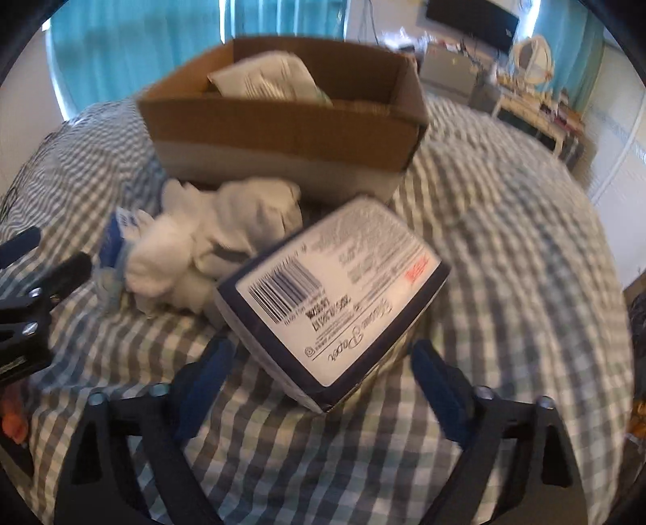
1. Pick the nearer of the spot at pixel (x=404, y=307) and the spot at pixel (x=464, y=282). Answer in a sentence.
It looks like the spot at pixel (x=404, y=307) is nearer.
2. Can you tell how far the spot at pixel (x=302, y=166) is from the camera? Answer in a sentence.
The camera is 162 millimetres from the spot at pixel (x=302, y=166).
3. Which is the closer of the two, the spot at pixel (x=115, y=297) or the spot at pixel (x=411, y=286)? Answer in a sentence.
It's the spot at pixel (x=411, y=286).
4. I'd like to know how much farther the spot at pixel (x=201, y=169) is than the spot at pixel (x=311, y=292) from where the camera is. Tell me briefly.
Something like 53 millimetres.
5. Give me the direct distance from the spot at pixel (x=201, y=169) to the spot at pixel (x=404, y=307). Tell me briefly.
approx 181 millimetres
